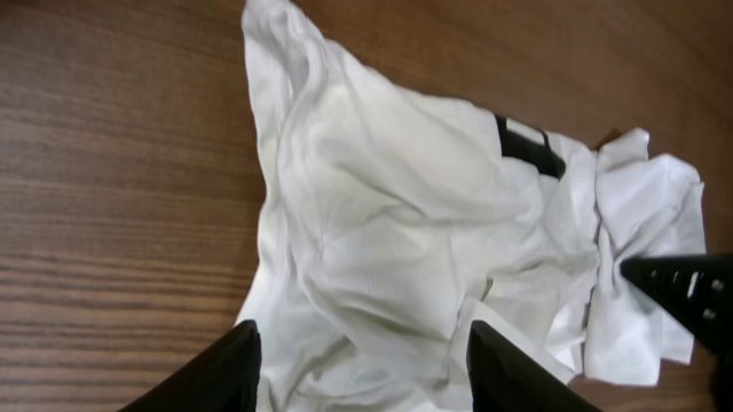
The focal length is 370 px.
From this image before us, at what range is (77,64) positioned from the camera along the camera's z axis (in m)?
0.151

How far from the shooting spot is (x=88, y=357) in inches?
6.28

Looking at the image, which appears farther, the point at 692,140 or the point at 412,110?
the point at 692,140

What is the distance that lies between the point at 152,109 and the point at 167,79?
1.5 centimetres

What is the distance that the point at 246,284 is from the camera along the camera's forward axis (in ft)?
0.621

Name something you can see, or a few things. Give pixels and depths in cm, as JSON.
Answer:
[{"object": "white cloth", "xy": [389, 218], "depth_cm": 21.4}]

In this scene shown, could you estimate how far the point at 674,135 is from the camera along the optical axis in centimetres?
38.5

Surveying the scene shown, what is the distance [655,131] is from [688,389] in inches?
12.59

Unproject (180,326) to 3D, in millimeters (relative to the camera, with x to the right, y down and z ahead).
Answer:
(-89, 57, 176)

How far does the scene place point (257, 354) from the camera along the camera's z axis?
0.092m

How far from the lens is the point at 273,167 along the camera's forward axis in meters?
0.184

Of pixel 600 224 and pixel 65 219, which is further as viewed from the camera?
pixel 600 224

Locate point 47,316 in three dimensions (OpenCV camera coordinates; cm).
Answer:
(-13.2, 4.5, 15.2)

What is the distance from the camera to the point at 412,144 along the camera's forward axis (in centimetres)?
21.6

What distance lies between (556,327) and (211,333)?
0.847ft

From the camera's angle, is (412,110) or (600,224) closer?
(412,110)

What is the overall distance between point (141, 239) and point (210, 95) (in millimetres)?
73

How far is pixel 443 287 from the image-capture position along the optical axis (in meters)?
0.231
